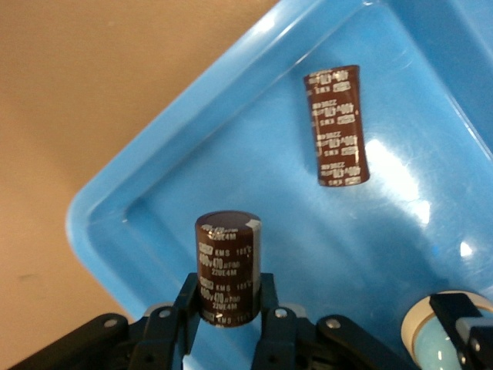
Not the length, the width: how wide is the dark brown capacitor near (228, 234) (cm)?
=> 2.7
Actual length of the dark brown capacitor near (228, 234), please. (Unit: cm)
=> 5.0
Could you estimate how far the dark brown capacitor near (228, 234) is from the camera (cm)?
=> 11.8
